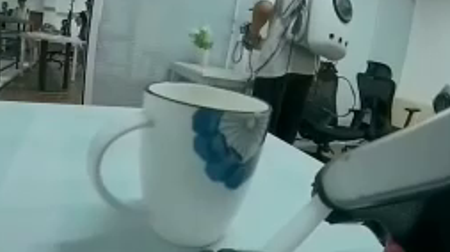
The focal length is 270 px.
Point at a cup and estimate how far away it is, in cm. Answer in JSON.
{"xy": [203, 135], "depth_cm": 13.1}
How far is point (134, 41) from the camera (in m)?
1.805
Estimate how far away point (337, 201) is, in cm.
11.7
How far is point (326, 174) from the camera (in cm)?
12.1
